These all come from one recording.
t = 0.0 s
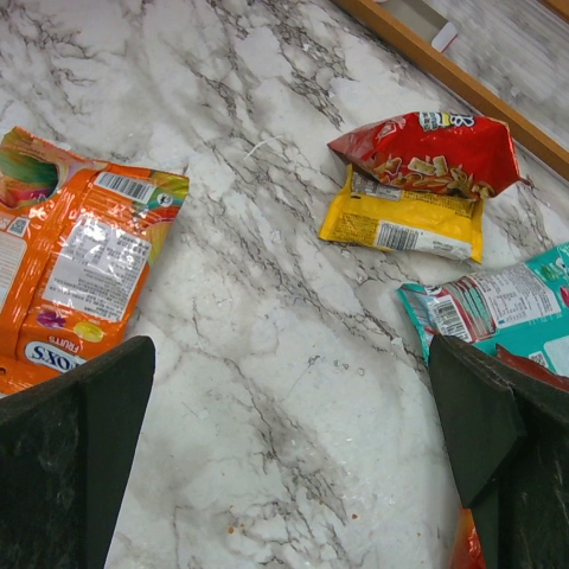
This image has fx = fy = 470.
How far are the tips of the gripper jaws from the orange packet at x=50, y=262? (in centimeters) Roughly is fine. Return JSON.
{"result_cm": 21}
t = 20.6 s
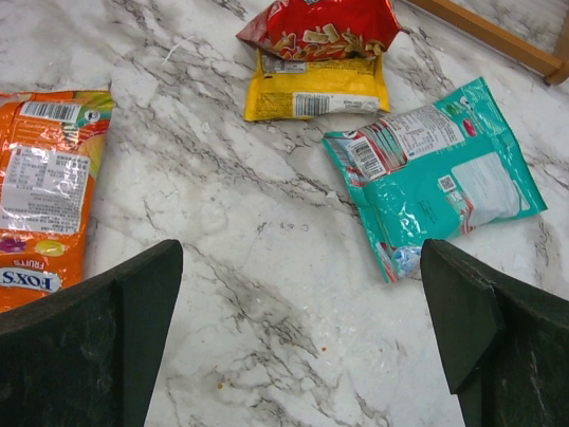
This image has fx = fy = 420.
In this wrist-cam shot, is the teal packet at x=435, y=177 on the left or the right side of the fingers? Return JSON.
{"result": "right"}
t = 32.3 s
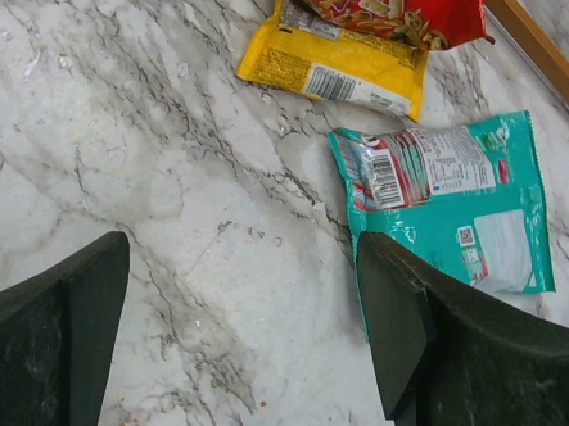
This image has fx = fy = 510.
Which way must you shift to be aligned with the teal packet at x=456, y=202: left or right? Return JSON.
{"result": "right"}
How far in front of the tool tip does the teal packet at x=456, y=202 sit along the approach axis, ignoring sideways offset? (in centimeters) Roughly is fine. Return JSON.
{"result_cm": 11}
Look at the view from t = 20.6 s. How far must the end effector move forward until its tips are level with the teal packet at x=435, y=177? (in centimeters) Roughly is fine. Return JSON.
{"result_cm": 14}
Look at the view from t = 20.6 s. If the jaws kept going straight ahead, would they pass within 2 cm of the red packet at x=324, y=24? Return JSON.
{"result": false}
